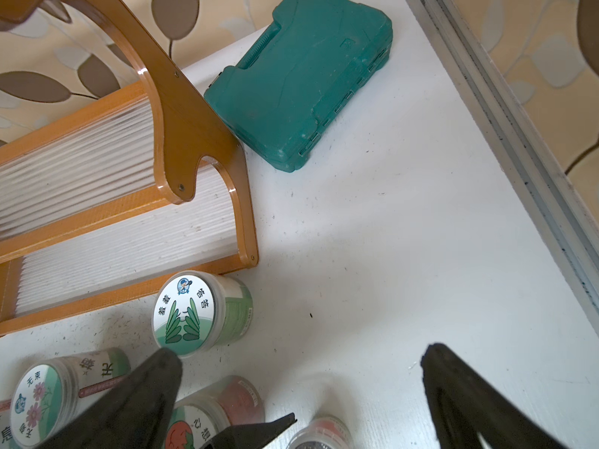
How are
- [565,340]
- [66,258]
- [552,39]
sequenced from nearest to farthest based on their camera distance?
[565,340] → [552,39] → [66,258]

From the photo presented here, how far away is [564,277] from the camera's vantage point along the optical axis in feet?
0.88

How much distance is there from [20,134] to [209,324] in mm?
647

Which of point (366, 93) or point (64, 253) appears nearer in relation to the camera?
point (366, 93)

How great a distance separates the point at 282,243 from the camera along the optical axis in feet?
1.16

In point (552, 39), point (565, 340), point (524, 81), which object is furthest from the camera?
point (524, 81)

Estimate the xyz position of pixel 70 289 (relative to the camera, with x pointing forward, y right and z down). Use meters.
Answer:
(0.439, -0.405, 0.106)

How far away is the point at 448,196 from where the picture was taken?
315 mm

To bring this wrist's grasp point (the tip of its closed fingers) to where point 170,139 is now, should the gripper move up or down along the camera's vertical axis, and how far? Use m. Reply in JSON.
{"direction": "up", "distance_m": 0.122}

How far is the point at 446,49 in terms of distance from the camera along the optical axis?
1.260 ft

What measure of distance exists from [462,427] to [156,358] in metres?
0.10

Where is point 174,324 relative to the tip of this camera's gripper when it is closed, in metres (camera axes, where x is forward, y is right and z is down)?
(0.173, -0.133, 0.051)

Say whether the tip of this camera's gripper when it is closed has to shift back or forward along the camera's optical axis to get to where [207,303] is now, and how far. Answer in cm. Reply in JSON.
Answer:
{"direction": "forward", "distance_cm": 16.9}

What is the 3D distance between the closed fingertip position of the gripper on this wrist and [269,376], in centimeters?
25.5

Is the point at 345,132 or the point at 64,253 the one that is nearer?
the point at 345,132

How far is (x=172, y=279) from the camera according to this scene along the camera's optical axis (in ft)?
0.93

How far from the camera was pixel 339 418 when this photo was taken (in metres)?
0.29

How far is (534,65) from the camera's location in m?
0.31

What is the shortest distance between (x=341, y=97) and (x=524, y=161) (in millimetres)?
246

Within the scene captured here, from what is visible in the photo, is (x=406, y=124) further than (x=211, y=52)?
No

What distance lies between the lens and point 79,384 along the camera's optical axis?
11.80 inches

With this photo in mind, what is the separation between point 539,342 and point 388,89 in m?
0.34

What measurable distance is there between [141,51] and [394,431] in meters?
0.42

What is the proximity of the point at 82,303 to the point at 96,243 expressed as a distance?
10.0 cm

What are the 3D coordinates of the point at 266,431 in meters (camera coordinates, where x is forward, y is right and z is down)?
(0.198, -0.026, 0.150)

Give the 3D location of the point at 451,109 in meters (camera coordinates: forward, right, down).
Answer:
(0.343, 0.207, -0.147)

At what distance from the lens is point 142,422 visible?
79 millimetres
